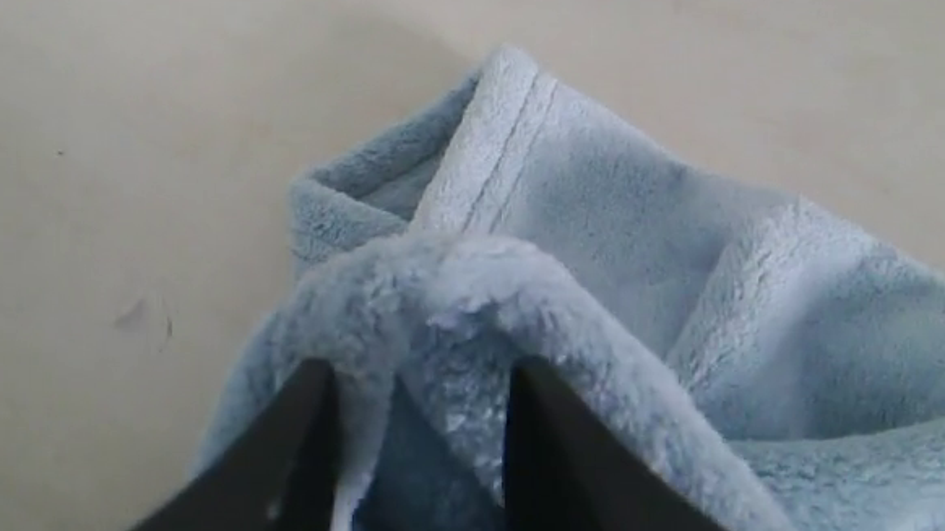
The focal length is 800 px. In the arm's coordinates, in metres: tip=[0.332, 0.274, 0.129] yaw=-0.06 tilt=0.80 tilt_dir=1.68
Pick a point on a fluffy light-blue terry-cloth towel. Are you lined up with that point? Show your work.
Fluffy light-blue terry-cloth towel: at (759, 345)
Spot straight below the gripper: (496, 495)
Gap right in the image ≈ 0.070 m
Gap up in the image ≈ 0.030 m
Image right, in the arm's axes = (cos(yaw), sin(yaw)) = (cos(-0.06), sin(-0.06)) = (0.998, -0.060)
Image up, in the arm's axes = (-sin(yaw), cos(yaw)) = (0.060, 0.998)
Move = gap right × image right + gap up × image up = 0.070 × (0.998, -0.060) + 0.030 × (0.060, 0.998) = (0.072, 0.026) m
Target = tip + move = (0.332, 0.274) + (0.072, 0.026) = (0.404, 0.300) m
Length of the move = √(0.072² + 0.026²) = 0.077 m
Lined up (within 0.02 m)? 0.077 ≥ 0.02, so no
